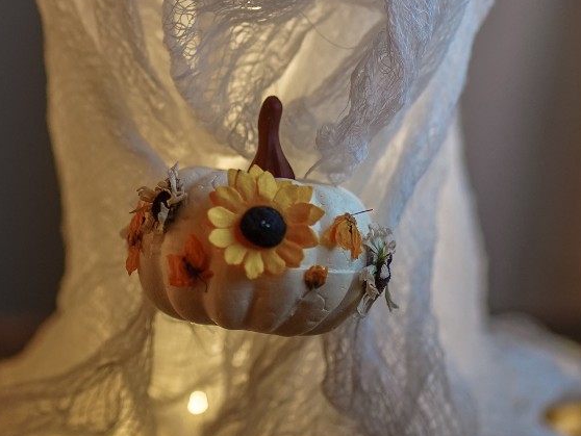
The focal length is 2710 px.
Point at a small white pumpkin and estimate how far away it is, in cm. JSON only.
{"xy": [251, 252], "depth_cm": 81.5}
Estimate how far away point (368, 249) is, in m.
0.834
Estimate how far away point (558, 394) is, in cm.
103.6
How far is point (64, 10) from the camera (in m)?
0.898
